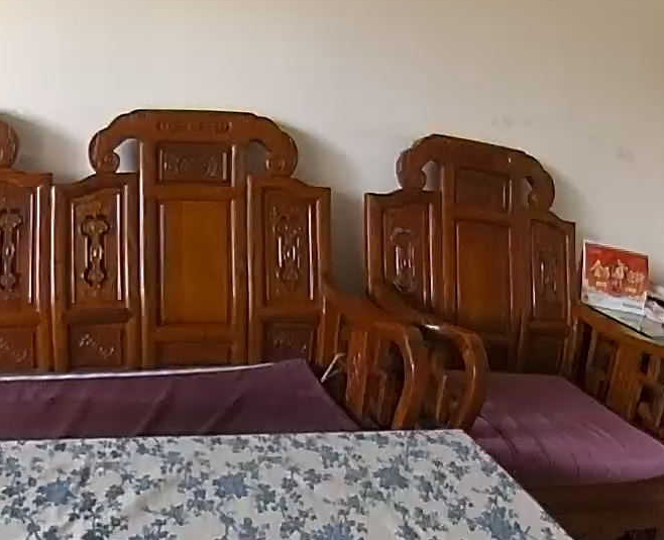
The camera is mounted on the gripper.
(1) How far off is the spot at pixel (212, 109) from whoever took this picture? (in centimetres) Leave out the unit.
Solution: 157.6
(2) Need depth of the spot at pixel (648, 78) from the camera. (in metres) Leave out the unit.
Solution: 1.966
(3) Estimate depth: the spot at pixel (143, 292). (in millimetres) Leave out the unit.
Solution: 1483
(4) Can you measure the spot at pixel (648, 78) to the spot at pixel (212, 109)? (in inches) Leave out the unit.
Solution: 60.0
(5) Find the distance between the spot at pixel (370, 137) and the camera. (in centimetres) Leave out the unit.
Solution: 170.9
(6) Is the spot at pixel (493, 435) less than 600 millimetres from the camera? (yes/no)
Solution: no
